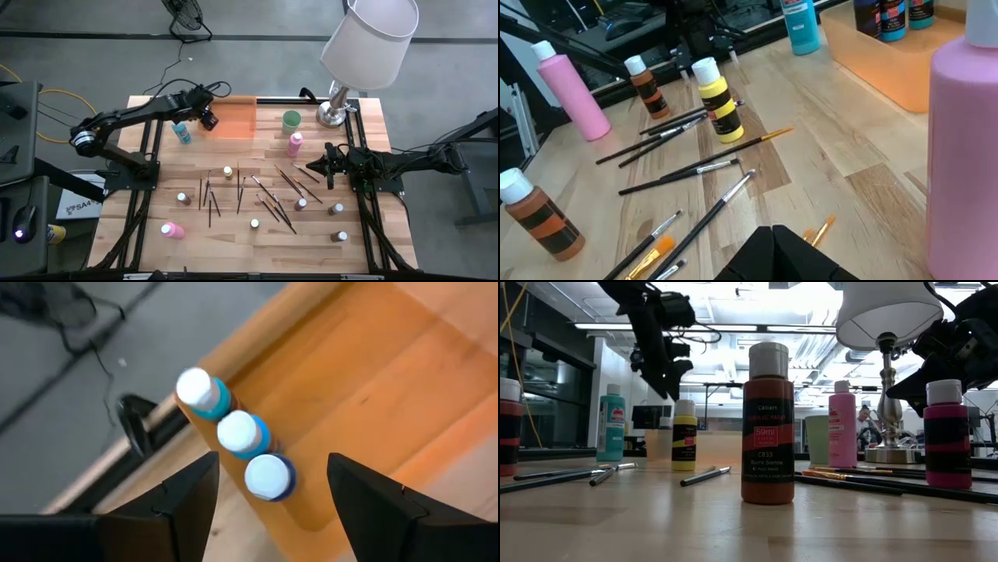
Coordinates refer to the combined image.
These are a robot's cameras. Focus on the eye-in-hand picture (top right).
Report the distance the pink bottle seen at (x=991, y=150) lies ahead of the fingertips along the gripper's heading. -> Approx. 2.9 centimetres
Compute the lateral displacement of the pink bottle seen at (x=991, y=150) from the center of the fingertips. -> Right by 8.7 centimetres
